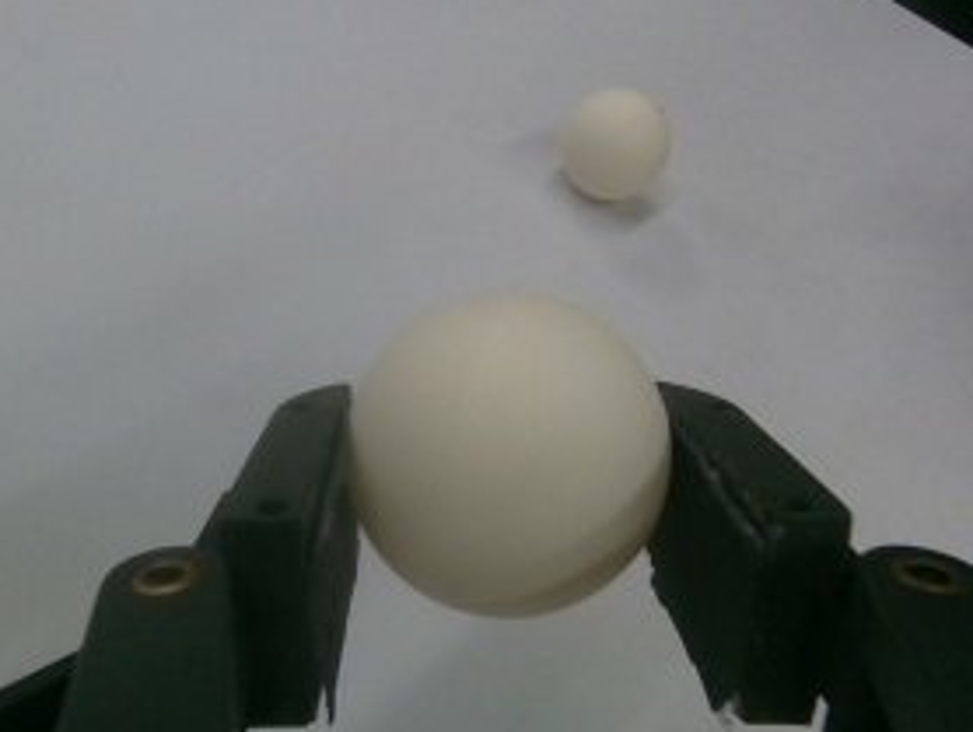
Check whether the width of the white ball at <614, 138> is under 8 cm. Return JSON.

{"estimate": true}

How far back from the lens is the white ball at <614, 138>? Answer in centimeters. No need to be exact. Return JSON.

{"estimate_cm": 26}

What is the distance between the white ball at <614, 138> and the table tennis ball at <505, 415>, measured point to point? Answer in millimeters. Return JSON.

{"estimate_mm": 223}

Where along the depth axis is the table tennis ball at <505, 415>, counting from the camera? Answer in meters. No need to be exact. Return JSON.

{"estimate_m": 0.07}

